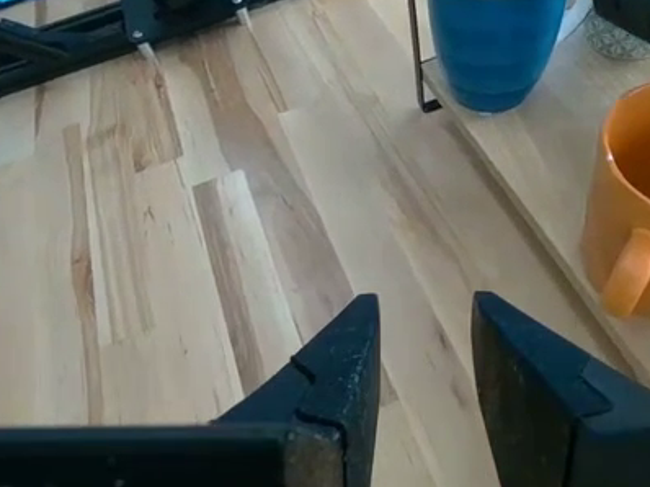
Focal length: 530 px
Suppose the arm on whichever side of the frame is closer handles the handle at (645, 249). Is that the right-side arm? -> yes
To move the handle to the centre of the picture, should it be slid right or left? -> left
